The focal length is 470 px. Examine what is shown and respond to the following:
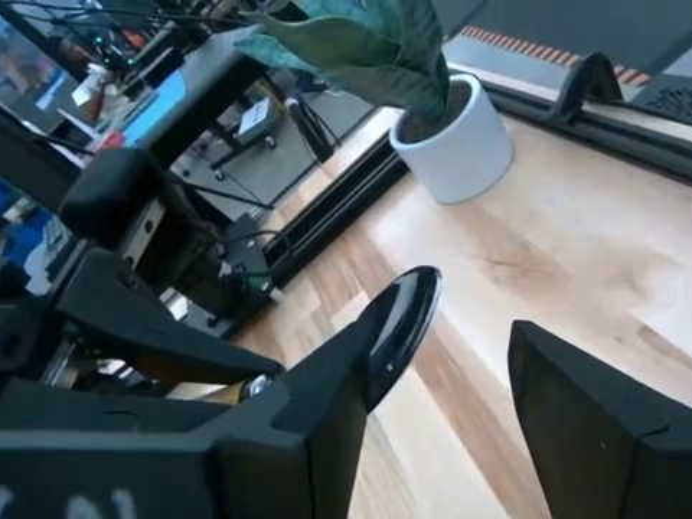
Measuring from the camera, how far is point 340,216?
0.539 metres

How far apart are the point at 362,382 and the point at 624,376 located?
48 mm

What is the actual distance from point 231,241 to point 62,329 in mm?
454

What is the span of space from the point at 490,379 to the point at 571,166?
0.195 meters

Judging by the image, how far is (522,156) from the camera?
1.387ft

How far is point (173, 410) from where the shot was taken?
0.157 metres

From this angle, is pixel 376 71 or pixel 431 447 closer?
pixel 431 447

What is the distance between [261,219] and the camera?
705 millimetres

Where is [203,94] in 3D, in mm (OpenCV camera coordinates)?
(-253, -297, 875)

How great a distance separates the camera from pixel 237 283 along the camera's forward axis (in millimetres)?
542

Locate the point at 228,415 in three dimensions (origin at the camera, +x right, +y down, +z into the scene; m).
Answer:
(-0.016, 0.022, 0.068)

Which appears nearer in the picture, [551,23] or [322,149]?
[322,149]

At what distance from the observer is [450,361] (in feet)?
1.104

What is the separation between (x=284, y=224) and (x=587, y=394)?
0.600m

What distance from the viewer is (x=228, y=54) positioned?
2.946 ft

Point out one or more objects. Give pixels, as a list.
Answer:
- bowl [405, 317]

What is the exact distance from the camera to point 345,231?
542 mm

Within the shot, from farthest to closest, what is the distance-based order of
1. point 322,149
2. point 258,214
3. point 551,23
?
1. point 551,23
2. point 322,149
3. point 258,214
